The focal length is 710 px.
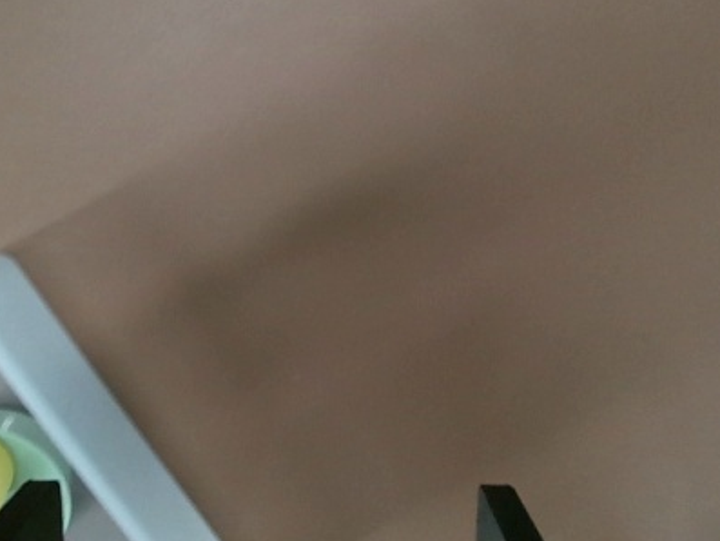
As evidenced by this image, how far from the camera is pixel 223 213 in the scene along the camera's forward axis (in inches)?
18.73

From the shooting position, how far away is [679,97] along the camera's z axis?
484mm

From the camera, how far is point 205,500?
0.550 m

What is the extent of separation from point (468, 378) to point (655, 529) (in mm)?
219

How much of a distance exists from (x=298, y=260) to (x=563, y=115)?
0.678 ft

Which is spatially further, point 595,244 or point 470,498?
point 470,498

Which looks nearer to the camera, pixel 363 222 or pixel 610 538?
pixel 363 222

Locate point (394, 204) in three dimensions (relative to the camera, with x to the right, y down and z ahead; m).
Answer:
(0.023, -0.046, 0.487)

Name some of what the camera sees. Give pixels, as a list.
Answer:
- bowl (40, 445)

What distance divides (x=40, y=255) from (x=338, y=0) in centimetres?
26.3

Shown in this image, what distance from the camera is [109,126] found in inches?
17.59

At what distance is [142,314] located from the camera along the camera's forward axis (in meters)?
0.494

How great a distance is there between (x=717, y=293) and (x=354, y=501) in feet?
1.047

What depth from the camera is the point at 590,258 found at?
1.704ft

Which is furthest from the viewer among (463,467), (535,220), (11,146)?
(463,467)

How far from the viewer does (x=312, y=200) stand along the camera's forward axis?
480mm

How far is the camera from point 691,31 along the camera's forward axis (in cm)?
46.9

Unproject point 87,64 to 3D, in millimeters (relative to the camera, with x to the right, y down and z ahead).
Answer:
(-174, -132, 432)
